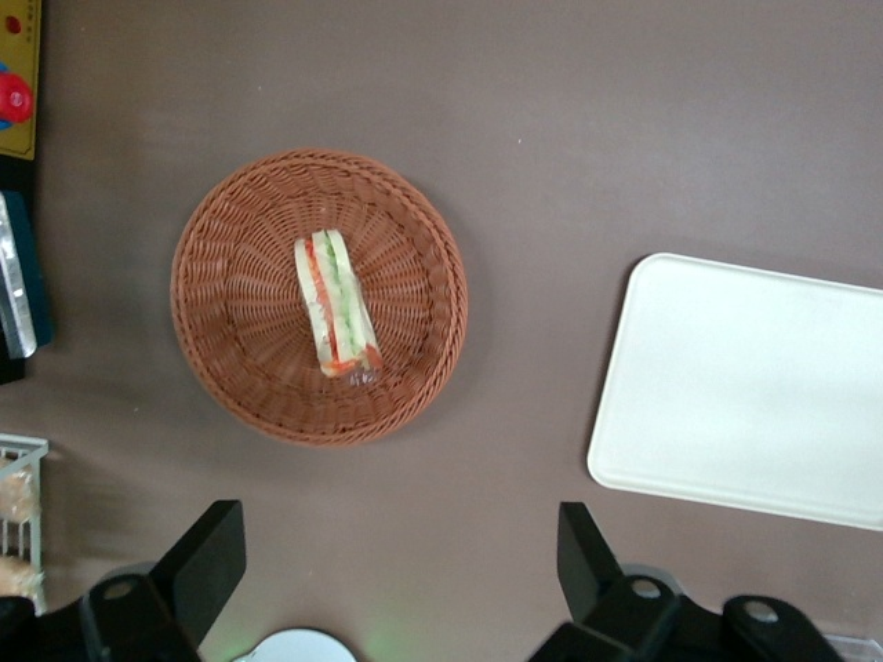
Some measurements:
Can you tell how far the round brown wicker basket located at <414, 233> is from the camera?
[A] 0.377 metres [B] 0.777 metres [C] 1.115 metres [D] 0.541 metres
D
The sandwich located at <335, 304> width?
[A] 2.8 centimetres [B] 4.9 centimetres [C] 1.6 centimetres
B
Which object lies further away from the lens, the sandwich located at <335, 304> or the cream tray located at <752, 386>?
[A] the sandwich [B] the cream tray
B
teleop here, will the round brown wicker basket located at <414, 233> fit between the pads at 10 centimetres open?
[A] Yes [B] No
B
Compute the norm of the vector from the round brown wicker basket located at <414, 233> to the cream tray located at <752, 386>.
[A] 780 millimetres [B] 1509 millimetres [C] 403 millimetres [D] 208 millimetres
C
